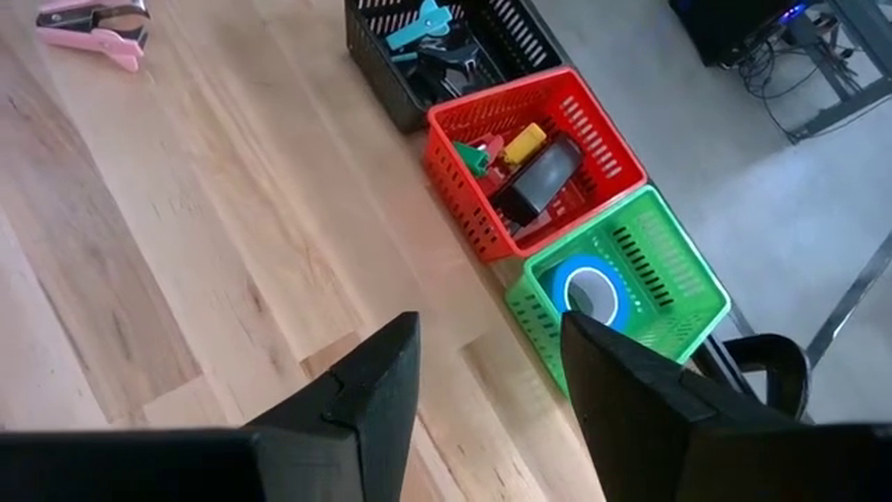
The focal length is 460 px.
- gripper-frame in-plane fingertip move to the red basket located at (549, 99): right: 2.7 in, up: 1.6 in
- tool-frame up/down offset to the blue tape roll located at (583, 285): down: 2.7 in
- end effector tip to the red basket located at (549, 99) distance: 12.4 in
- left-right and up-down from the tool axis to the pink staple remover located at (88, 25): left: 8.9 in, up: 3.4 in
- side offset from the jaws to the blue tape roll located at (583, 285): right: 2.9 in
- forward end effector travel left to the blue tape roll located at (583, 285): 6.9 in
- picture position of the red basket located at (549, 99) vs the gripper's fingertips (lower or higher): higher
